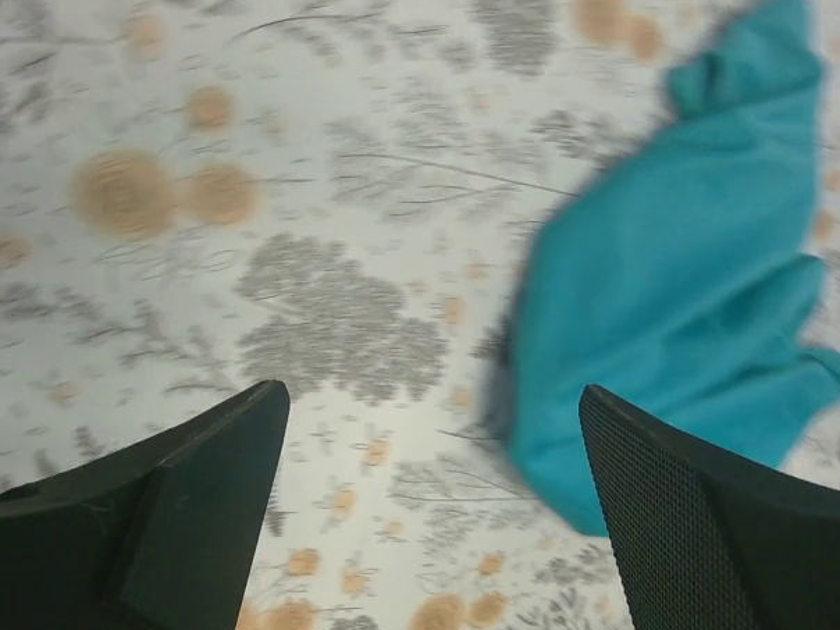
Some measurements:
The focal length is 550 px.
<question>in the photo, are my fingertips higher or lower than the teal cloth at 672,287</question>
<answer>lower</answer>
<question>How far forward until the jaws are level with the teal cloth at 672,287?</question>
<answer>16.6cm</answer>
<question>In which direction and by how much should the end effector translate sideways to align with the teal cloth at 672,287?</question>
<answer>right 15.5cm</answer>
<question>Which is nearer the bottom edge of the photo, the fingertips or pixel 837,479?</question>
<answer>pixel 837,479</answer>
